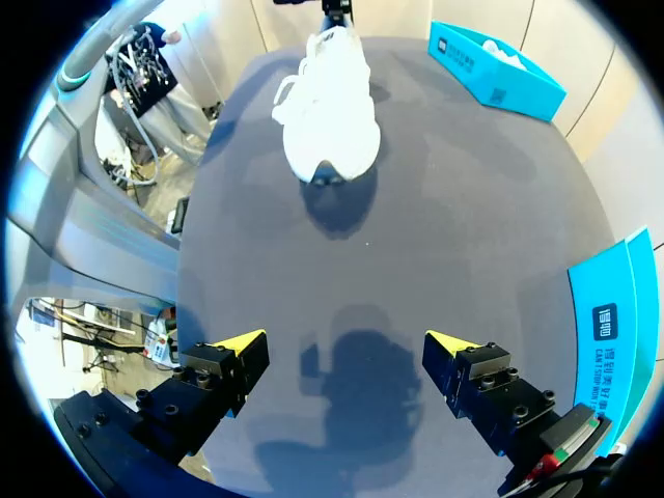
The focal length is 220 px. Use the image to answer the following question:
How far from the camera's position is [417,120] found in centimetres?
33.5

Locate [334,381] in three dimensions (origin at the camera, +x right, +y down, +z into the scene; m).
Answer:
(-0.014, 0.144, 0.220)

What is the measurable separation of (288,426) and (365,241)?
25.8 centimetres

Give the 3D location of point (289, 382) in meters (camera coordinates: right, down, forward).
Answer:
(-0.067, 0.151, 0.222)

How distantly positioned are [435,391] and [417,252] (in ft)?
0.57

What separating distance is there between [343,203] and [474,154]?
25.1 cm

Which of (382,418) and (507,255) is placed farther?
(507,255)

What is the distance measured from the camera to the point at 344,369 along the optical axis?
224 millimetres

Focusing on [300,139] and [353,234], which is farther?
[353,234]

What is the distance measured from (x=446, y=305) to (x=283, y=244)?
8.57 inches

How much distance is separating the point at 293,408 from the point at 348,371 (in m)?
0.09

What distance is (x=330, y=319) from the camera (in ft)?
0.80

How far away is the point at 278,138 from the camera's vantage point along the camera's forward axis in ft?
1.13

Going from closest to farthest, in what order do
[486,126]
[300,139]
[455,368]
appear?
[455,368] < [300,139] < [486,126]

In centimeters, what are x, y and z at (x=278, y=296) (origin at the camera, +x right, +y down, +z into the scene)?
(-8.4, 5.0, 25.5)

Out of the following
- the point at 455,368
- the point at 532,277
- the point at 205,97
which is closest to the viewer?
the point at 455,368

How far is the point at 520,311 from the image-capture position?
0.726ft

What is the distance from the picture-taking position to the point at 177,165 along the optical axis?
1.47 m

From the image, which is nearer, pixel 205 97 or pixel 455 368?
pixel 455 368

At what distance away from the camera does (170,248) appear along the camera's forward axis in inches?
21.04

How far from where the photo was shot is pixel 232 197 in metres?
0.31

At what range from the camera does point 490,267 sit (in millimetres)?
245

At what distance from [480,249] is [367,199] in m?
0.17
